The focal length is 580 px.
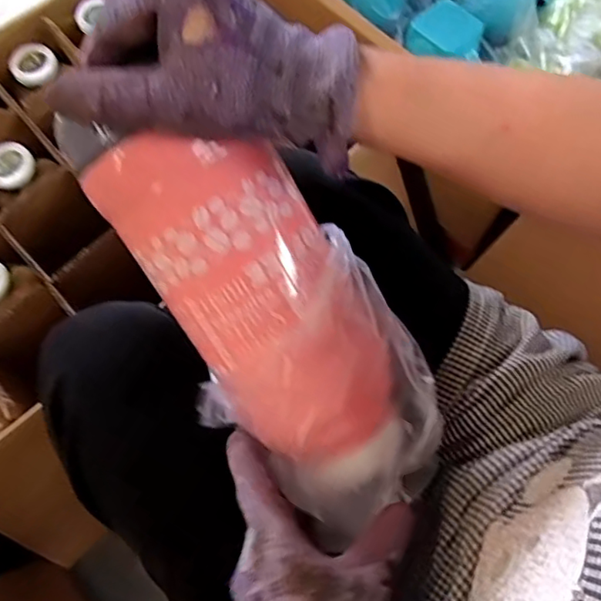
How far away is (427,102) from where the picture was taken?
0.274 metres

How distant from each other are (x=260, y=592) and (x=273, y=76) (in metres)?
0.247

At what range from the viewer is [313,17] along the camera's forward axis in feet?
2.241

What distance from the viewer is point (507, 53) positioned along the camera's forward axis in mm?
664

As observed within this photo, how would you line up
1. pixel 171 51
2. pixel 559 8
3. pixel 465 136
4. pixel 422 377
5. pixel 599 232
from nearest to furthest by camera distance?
1. pixel 171 51
2. pixel 465 136
3. pixel 599 232
4. pixel 422 377
5. pixel 559 8

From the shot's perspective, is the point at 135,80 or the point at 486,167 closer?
the point at 135,80

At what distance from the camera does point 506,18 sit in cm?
66.3

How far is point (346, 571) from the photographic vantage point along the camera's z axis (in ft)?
0.980

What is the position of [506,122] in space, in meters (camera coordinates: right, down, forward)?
(0.100, -0.087, 0.283)

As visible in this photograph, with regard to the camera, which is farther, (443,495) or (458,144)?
(443,495)

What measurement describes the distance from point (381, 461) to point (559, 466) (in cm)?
10.4

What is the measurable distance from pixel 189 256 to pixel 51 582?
0.520 metres

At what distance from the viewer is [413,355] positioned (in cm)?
36.8

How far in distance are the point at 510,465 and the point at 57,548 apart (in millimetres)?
535

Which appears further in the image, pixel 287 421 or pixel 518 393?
pixel 518 393

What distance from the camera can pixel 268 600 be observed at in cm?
28.3

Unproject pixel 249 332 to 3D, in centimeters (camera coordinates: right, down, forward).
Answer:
(-2.8, 1.7, 31.4)

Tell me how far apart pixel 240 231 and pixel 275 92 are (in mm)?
72

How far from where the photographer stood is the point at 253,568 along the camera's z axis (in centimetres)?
29.5

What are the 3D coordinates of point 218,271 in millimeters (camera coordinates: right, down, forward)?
(-43, -15, 304)

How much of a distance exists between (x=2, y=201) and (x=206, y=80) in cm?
52.8

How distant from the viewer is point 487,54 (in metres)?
0.676

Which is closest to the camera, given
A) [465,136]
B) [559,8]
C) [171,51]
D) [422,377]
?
[171,51]
